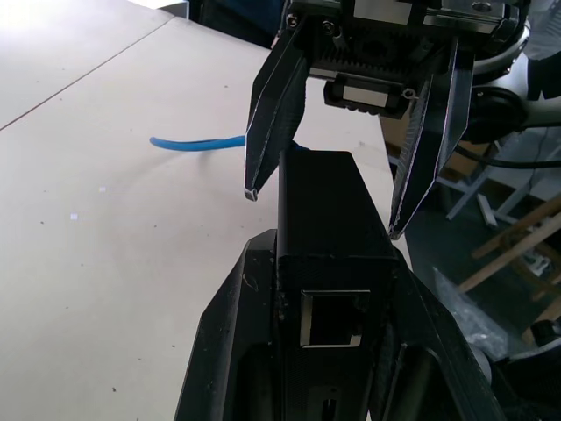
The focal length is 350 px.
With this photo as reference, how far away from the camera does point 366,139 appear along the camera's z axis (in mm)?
492

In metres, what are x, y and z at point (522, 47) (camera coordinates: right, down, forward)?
(0.157, -0.106, 0.220)

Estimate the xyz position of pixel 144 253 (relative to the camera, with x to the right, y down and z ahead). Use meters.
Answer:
(-0.099, 0.030, 0.250)

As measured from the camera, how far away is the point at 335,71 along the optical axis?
141 mm

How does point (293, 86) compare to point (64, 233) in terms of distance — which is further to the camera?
point (64, 233)

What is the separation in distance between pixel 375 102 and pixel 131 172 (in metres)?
0.236

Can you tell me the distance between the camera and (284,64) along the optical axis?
0.121m

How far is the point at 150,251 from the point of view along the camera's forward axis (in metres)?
0.253

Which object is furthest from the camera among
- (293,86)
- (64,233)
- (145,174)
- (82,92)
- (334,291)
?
(82,92)

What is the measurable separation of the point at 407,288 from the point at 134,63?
499 mm

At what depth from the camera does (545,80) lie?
0.243 m

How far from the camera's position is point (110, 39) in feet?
1.632

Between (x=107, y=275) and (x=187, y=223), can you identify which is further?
(x=187, y=223)

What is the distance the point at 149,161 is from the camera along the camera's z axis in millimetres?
324

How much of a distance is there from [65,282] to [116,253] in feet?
0.121

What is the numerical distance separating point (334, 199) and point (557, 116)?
0.867 feet

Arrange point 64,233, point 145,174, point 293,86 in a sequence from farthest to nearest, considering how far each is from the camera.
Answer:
point 145,174
point 64,233
point 293,86

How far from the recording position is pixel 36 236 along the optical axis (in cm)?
23.6

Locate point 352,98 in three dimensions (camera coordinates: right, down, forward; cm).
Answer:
(3.1, -4.9, 14.9)

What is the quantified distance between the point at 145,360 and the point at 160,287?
5.0cm

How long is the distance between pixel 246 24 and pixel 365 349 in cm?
83.5

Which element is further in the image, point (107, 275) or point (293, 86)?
point (107, 275)

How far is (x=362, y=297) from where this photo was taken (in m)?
0.065
